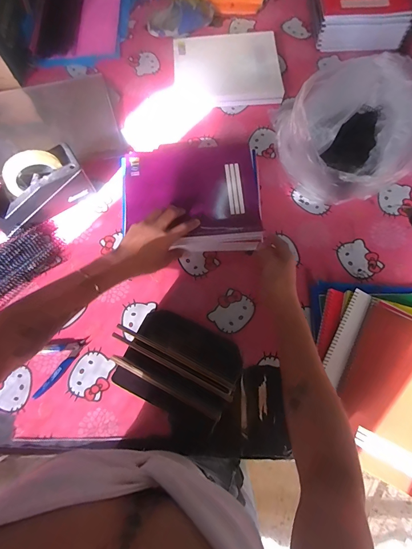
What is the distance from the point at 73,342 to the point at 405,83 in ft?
2.623

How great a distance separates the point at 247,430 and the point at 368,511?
1.219 metres

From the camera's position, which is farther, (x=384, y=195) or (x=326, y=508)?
(x=384, y=195)

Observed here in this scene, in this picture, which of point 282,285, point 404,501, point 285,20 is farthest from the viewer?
point 404,501

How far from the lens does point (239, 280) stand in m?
0.629

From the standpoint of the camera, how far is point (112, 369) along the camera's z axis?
0.583 m

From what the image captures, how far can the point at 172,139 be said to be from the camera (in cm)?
75.8

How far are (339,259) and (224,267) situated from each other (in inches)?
8.95

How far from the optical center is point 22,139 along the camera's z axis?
89.7cm

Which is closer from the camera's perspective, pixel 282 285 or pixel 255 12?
pixel 282 285

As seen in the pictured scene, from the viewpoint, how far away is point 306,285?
62.1cm

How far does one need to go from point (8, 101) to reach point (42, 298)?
2.266 feet

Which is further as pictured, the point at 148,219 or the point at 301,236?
the point at 301,236

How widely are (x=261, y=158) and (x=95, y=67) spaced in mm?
514

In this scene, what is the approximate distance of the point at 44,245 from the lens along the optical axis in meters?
0.652

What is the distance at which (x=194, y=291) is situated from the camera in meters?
0.627

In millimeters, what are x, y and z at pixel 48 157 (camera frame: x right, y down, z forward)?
(-302, -226, 618)

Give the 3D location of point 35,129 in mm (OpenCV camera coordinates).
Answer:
(-477, -405, 897)

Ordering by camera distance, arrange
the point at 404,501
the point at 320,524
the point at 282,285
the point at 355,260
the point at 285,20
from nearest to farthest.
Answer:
1. the point at 320,524
2. the point at 282,285
3. the point at 355,260
4. the point at 285,20
5. the point at 404,501

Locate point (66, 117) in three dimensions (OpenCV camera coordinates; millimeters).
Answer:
(-386, -435, 890)

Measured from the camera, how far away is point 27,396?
57.1 centimetres

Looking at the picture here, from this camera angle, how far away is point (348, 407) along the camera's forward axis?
1.680 feet

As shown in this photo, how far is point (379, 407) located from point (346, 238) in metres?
0.317
